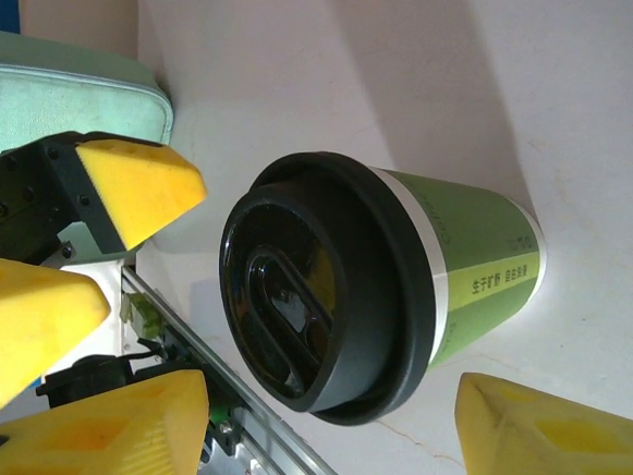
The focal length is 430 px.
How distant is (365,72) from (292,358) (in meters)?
0.200

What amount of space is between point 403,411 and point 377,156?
15.9cm

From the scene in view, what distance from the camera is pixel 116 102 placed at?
1.487 ft

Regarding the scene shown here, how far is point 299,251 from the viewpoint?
0.419 ft

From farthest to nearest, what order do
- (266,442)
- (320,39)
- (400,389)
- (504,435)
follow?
(266,442) → (320,39) → (400,389) → (504,435)

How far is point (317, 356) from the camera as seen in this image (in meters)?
0.127

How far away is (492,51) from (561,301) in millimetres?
121

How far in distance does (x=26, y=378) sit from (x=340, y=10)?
0.267m

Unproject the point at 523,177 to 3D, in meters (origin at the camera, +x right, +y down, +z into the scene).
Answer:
(0.096, -0.028, 0.195)

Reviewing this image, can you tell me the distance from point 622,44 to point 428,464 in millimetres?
234

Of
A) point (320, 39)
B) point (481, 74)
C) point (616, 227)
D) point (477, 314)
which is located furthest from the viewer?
point (320, 39)

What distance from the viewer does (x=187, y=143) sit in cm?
48.5

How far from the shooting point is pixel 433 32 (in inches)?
8.94

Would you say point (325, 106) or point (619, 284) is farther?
point (325, 106)

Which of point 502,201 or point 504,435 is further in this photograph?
point 502,201

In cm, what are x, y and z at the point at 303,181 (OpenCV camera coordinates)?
(-0.4, -1.7, 12.8)

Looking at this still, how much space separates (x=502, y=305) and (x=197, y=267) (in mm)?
390

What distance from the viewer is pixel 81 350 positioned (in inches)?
28.33

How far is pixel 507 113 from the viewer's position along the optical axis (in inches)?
7.83

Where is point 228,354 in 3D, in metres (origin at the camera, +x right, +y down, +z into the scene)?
(-0.092, 0.122, 0.446)

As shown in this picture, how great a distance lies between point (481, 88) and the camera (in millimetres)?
208

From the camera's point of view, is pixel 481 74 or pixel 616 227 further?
pixel 481 74

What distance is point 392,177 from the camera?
12.9 cm
